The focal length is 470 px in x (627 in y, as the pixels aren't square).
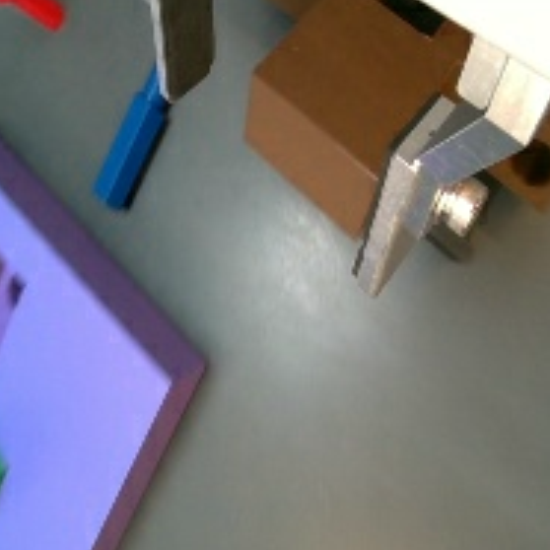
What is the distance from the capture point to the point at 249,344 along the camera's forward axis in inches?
11.08

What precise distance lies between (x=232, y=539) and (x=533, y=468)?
17.0cm

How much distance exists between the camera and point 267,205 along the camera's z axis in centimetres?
27.7

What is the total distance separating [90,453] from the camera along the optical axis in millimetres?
248

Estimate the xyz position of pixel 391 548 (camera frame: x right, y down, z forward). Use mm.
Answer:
(64, 113, 264)

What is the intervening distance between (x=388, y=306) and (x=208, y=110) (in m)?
0.139

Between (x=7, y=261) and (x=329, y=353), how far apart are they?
7.56 inches

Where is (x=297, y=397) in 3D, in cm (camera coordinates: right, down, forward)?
(1.3, 5.4, 27.5)

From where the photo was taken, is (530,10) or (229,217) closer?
(530,10)

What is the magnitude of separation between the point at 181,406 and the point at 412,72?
0.187 m

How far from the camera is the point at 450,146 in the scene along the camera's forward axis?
10.3 centimetres

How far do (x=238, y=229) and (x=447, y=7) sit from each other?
0.215 m

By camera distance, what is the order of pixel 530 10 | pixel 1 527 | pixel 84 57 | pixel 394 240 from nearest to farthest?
pixel 530 10 → pixel 394 240 → pixel 1 527 → pixel 84 57

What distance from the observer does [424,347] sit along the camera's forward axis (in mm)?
257

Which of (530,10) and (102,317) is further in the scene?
(102,317)

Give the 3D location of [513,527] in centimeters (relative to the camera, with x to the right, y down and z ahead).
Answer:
(12.2, 9.7, 24.9)

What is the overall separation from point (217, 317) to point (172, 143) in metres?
0.088

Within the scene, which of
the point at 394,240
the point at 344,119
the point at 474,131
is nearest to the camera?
the point at 474,131

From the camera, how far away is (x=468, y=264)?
25.1 centimetres

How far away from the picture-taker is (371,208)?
12.8 centimetres

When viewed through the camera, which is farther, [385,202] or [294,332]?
[294,332]

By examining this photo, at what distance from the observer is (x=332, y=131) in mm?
175

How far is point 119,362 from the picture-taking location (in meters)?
0.243
